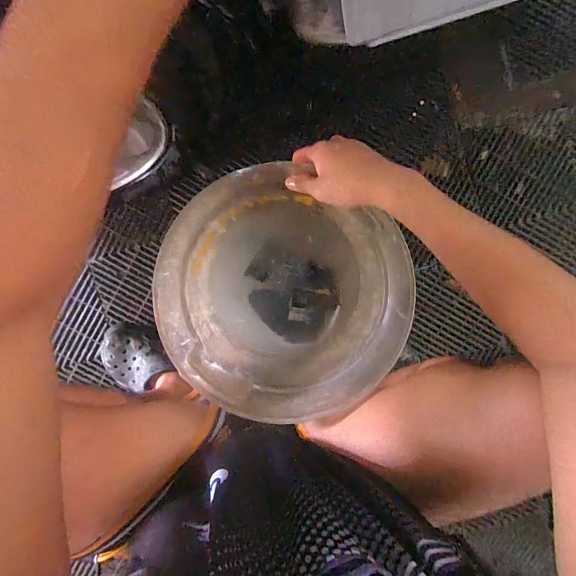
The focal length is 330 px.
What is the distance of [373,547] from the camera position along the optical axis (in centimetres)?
23.3

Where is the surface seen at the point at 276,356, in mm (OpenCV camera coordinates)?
(-21, 125, 601)

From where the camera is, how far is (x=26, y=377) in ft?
0.559

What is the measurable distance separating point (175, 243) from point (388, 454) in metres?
0.344

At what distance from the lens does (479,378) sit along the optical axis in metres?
0.312

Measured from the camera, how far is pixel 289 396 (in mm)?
456

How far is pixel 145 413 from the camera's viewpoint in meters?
0.409

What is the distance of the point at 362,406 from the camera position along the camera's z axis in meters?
0.405

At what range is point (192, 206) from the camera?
39.4cm

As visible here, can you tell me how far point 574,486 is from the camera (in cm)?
22.0

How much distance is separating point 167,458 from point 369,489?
240 millimetres

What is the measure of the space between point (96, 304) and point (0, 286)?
23.19 inches

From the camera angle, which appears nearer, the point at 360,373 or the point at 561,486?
the point at 561,486

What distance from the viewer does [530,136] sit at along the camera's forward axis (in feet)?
2.162

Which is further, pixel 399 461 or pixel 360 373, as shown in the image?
pixel 360 373

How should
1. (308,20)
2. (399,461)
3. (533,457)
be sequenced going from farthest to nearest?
(308,20) → (399,461) → (533,457)

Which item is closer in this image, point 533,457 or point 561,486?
point 561,486

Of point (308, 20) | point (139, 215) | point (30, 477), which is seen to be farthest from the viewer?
point (139, 215)

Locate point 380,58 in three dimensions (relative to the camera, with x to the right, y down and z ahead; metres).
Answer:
(0.176, -0.436, 0.626)

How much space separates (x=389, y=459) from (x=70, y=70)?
40.2 cm

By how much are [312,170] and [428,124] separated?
1.382 feet

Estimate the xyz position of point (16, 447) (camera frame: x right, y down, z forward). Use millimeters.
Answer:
(-129, 76, 157)

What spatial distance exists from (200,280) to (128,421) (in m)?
0.231
